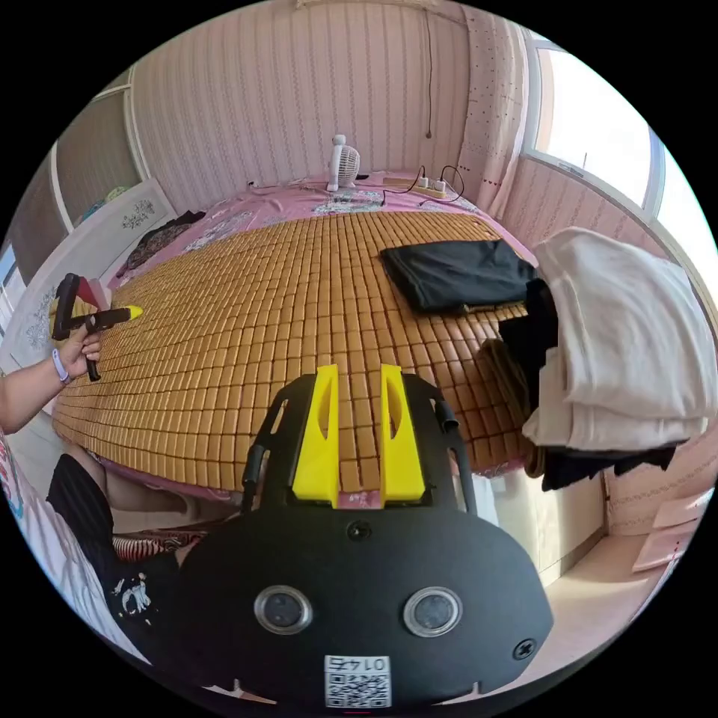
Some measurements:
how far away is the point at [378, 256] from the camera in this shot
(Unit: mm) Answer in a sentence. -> The point at [378, 256] sits 416 millimetres from the camera.
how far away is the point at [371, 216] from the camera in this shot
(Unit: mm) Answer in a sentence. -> The point at [371, 216] sits 552 millimetres from the camera.
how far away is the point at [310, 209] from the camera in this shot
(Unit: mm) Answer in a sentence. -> The point at [310, 209] sits 633 millimetres from the camera.
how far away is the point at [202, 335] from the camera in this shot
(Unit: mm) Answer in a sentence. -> The point at [202, 335] sits 315 millimetres from the camera.
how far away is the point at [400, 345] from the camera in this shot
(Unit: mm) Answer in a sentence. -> The point at [400, 345] sits 286 millimetres from the camera.
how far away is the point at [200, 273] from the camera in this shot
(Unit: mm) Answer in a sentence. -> The point at [200, 273] sits 451 millimetres from the camera.
